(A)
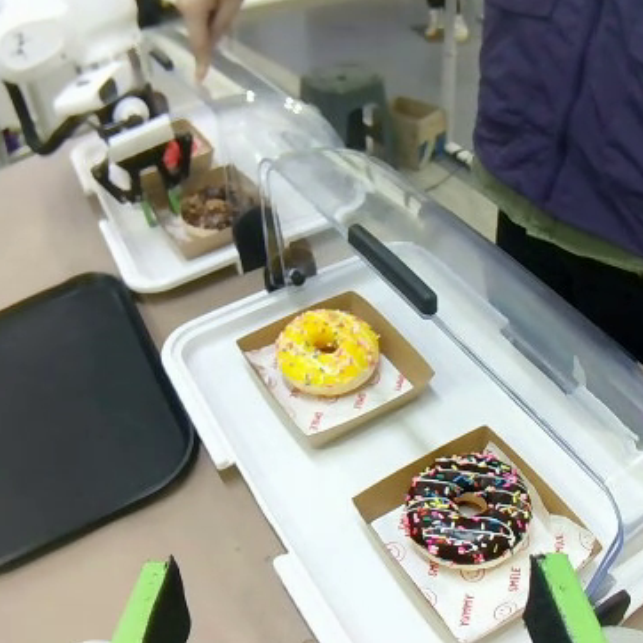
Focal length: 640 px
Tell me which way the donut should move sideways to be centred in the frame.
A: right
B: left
B
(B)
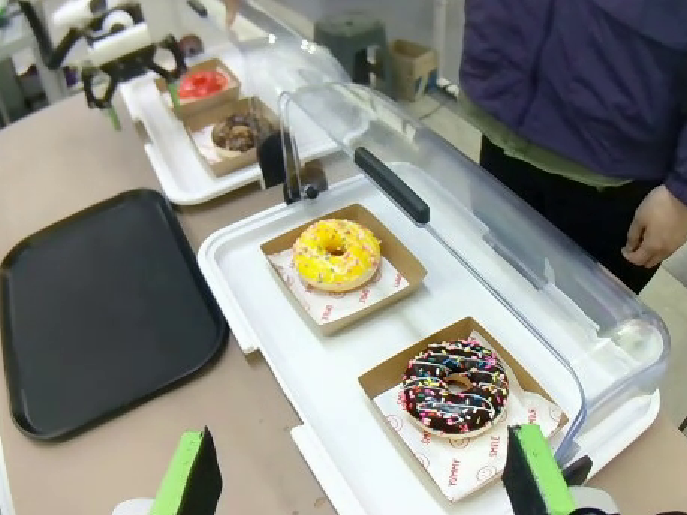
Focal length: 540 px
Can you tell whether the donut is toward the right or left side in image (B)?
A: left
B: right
B
